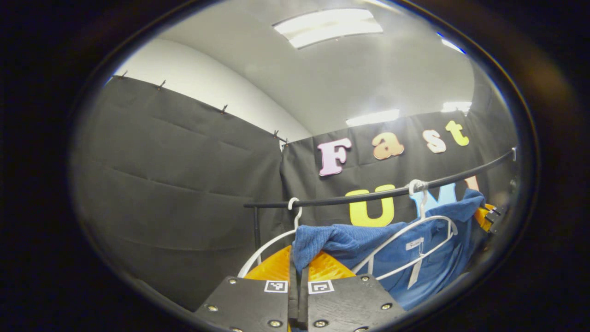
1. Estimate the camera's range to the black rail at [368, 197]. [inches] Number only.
10.6
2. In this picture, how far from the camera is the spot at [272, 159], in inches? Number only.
49.1
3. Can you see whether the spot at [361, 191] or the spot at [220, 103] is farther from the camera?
spot at [220, 103]
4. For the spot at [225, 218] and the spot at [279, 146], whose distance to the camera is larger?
spot at [279, 146]
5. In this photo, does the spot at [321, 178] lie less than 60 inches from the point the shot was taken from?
yes
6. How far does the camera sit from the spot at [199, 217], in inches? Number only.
24.7
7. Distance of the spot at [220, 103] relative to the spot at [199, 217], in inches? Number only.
43.9
